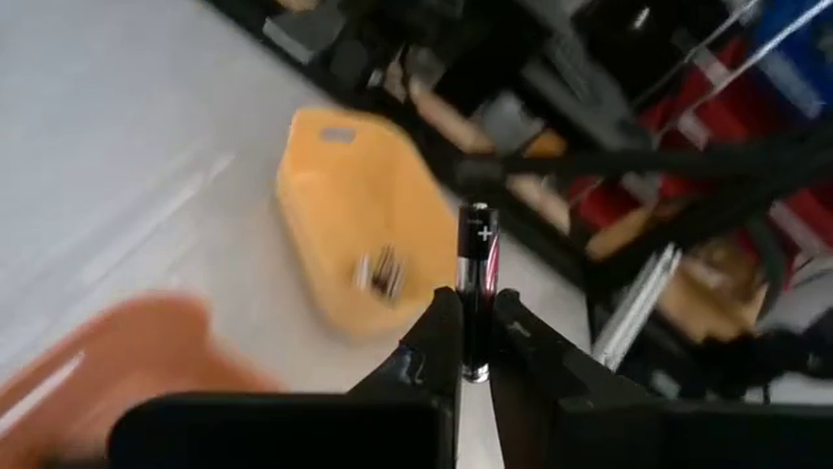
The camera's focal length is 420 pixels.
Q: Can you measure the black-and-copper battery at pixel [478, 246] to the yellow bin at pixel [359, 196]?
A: Close to 25.2 cm.
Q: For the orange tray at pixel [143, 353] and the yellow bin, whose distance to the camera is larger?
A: The farther one is the yellow bin.
